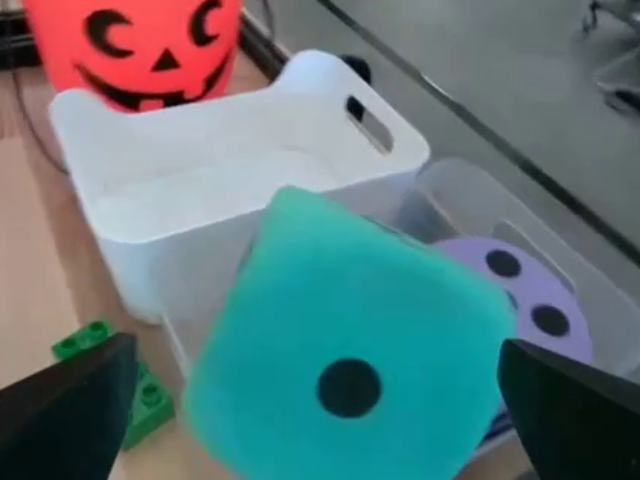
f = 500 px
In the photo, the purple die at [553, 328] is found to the right of the gripper.
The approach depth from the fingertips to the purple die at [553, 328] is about 9.0 cm.
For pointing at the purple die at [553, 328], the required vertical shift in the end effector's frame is down.
